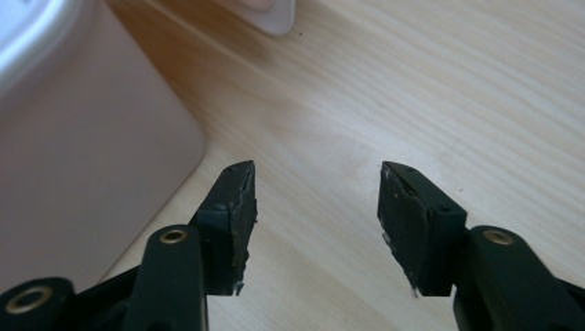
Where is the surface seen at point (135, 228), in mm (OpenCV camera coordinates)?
(-91, 37, 174)

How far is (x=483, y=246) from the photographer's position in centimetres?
6.3

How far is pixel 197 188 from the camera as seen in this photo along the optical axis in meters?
0.19

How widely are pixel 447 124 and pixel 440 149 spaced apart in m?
0.02

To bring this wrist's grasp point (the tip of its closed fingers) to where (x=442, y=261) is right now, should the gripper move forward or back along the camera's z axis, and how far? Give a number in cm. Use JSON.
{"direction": "back", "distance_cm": 4.0}

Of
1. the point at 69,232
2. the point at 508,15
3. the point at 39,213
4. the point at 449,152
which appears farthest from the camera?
the point at 508,15

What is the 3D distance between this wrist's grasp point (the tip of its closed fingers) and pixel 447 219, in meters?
0.05

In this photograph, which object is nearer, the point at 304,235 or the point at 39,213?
the point at 39,213

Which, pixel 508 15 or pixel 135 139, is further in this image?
pixel 508 15

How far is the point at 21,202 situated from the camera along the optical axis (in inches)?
3.83

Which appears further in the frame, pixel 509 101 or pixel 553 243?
pixel 509 101

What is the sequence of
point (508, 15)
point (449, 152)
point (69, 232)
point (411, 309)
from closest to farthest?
point (69, 232) < point (411, 309) < point (449, 152) < point (508, 15)

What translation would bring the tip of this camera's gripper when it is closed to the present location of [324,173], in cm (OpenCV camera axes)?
(1.2, -0.2, 8.0)

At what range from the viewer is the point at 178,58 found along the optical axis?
220mm

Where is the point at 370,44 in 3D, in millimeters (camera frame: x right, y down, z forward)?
(57, -88, 217)

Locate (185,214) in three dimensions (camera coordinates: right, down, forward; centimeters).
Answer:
(-6.7, 3.1, 18.9)

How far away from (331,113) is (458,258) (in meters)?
0.14

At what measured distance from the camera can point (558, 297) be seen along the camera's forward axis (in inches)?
1.99

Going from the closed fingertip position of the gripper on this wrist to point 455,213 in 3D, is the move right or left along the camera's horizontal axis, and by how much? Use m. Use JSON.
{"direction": "right", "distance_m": 0.029}

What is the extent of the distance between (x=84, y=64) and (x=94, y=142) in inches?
1.27

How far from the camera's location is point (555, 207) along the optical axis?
181 millimetres

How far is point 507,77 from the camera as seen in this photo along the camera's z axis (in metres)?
0.21

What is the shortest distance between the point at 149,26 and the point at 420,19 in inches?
8.05

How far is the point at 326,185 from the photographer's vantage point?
0.625ft

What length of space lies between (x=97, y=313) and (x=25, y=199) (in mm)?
63

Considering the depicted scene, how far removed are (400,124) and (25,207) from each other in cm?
19.5

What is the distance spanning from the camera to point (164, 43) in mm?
224
